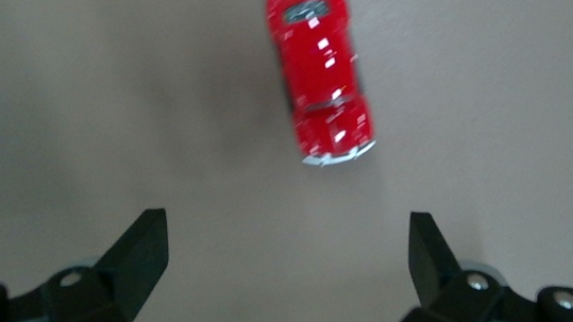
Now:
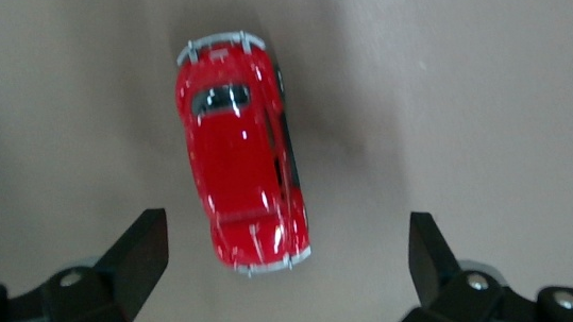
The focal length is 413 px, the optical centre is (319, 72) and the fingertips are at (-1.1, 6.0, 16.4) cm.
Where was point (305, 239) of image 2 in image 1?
[368, 133]
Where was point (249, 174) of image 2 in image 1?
[327, 73]
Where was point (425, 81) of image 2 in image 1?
[460, 3]
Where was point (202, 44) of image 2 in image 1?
out of view
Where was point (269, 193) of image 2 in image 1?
[342, 89]
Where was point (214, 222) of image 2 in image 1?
[298, 115]
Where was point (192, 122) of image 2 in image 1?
[281, 35]
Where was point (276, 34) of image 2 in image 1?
out of view
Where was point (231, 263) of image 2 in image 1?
[309, 152]
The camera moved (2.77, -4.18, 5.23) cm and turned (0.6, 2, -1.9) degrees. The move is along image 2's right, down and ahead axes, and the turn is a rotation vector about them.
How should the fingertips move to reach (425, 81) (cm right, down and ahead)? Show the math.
Same point in image 1: (460, 3)
Lens distortion: small
Without the rotation = (460, 3) rotated by (-0.6, -2, 1.9) degrees = (446, 13)
Parallax in y = 13 - 81 = -68 px
Pixels from centre = 13 - 72 = -59 px
Depth = (focal length * move down - pixels from centre * move ahead) / parallax = (413 * (-4.18) - (-59) * 5.23) / (-68) = (-1726.34 - (-308.57)) / (-68) = -1417.77 / (-68) = 20.8 cm
Right of the camera = (x - centre x) * depth / focal length = (425 - 319) * 20.8 / 413 = 5.3 cm
Down from the camera = (y - centre y) * depth / focal length = (81 - 72) * 20.8 / 413 = 0.5 cm
From the fingertips = (right, down, depth) - fingertips = (5.3, 0.5, 20.8) - (-1.1, 6.0, 16.4) = (6.4, -5.5, 4.4) cm
If I closed now, would that point be between the fingertips? no
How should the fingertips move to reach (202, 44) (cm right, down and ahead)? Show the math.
Same point in image 1: out of view, so can't triangulate
Depth ~ 18.8 cm
Right of the camera = (x - centre x) * depth / focal length = (202 - 319) * 18.8 / 413 = -5.3 cm
Down from the camera = (y - centre y) * depth / focal length = (44 - 72) * 18.8 / 413 = -1.3 cm
From the fingertips = (right, down, depth) - fingertips = (-5.3, -1.3, 18.8) - (-1.1, 6.0, 16.4) = (-4.2, -7.3, 2.4) cm
If I closed now, would that point be between the fingertips? no
